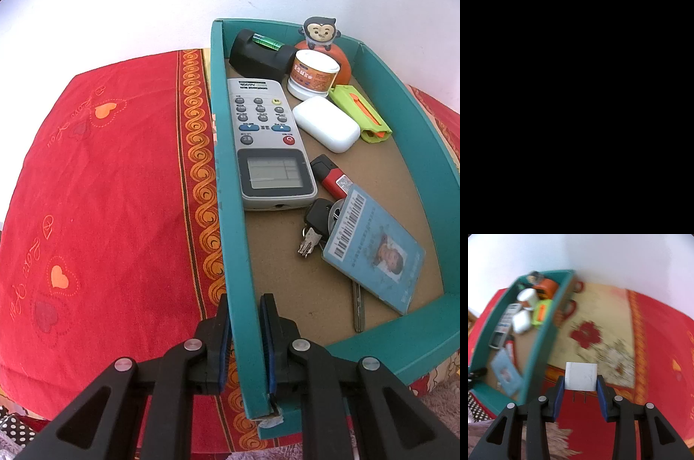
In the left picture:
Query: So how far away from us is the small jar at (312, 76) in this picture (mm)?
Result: 156mm
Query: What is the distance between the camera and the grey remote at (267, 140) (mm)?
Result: 149mm
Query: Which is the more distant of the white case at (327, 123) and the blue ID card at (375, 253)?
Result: The white case
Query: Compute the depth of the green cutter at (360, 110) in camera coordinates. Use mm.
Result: 167mm
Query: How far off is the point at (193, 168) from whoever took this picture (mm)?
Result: 157mm
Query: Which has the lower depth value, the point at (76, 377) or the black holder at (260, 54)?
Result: The point at (76, 377)
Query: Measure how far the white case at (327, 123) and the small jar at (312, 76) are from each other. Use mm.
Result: 49mm
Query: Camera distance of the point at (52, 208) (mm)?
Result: 148mm
